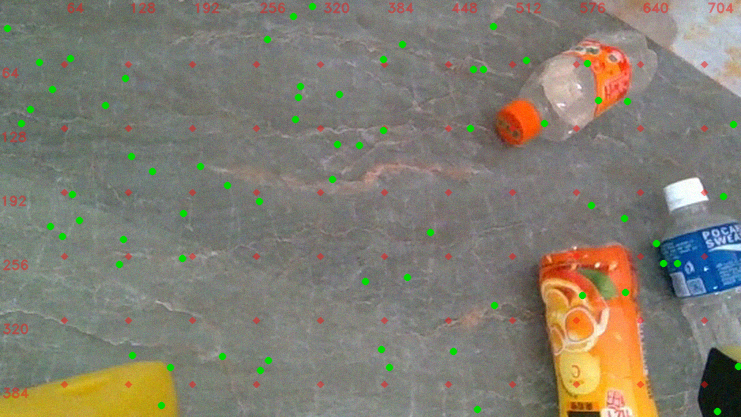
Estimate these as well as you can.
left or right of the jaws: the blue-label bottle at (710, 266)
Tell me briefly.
My answer: right.
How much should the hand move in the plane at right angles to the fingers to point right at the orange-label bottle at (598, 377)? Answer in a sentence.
That's 0.096 m right and 0.170 m down.
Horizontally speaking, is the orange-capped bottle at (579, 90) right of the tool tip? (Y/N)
Y
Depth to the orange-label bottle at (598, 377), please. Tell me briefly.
0.314 m, roughly.
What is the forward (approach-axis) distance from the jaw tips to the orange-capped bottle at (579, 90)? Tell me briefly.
Around 0.320 m forward.
